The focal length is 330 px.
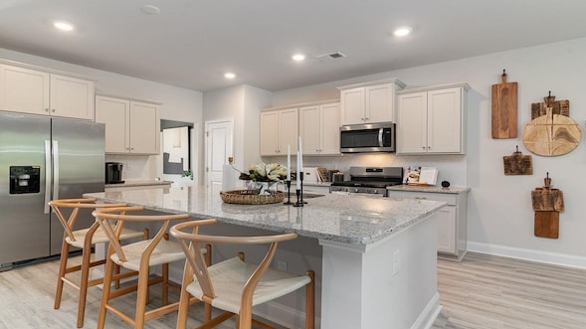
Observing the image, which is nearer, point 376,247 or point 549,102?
point 376,247

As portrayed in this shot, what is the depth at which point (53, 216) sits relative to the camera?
3.84 meters

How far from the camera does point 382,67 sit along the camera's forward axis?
182 inches

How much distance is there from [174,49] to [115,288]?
2.73 meters

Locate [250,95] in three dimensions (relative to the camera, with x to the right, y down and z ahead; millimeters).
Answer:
(-750, -1212, 5855)

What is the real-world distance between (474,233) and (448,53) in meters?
2.31

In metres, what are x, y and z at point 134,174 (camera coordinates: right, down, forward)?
(-2.55, 0.16, 5.41)

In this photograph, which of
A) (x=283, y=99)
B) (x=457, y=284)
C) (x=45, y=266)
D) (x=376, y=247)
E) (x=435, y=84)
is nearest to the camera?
(x=376, y=247)

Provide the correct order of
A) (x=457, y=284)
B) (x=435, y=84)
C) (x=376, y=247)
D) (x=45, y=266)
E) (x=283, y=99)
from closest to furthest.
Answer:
(x=376, y=247) → (x=457, y=284) → (x=45, y=266) → (x=435, y=84) → (x=283, y=99)

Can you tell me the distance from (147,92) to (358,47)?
3647 mm

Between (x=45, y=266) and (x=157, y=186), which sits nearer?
(x=45, y=266)

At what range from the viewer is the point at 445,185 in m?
4.25

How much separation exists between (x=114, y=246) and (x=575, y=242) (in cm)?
449

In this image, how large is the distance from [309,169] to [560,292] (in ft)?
11.4

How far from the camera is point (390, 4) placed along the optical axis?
9.25 feet

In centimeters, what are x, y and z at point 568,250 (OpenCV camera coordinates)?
(309, 97, 361)

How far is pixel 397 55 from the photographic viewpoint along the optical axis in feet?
13.5

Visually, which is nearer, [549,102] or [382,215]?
[382,215]

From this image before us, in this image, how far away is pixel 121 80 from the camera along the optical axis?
5.25 m

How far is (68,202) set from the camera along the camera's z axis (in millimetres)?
2652

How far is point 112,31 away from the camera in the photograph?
352cm

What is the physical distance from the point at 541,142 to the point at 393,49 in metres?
2.03

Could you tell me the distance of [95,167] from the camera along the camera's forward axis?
419 cm
